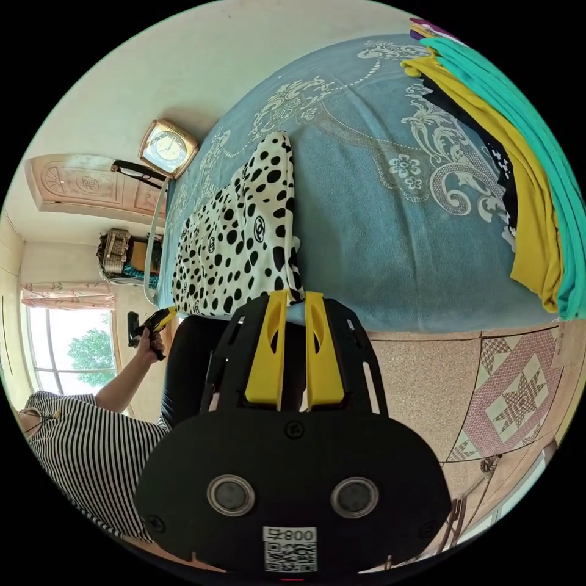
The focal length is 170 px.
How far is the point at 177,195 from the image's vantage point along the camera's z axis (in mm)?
871

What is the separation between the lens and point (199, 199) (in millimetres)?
577

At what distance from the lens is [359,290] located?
0.632 ft

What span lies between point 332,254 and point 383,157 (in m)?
0.17

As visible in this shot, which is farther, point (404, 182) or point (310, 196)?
point (310, 196)

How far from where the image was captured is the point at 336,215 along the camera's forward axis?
0.22 meters

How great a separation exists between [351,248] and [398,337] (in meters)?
0.64

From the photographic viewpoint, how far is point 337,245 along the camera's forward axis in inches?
8.35

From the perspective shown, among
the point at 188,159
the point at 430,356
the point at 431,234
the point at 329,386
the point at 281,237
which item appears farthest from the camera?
the point at 188,159

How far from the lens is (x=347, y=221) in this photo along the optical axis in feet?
0.67

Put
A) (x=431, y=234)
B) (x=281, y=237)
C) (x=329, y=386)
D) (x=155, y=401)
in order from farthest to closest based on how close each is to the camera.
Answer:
(x=155, y=401) > (x=281, y=237) > (x=431, y=234) > (x=329, y=386)

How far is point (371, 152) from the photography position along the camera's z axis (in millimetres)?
182

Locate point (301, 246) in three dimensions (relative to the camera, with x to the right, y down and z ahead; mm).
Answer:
(9, -76, 251)

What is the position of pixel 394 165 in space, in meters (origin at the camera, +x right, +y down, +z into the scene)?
(0.132, -0.175, 0.163)

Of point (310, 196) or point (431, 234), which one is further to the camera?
point (310, 196)

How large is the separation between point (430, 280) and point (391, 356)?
26.37 inches

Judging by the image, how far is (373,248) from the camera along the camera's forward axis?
0.597ft

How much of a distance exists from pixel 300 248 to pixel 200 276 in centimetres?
34.1

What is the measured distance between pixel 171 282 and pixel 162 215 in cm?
185.0

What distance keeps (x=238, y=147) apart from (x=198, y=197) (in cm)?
29.3

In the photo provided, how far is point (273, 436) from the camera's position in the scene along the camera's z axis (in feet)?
0.14

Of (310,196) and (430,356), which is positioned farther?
(430,356)

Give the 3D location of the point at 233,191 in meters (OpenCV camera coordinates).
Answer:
(-0.156, -0.268, 0.368)
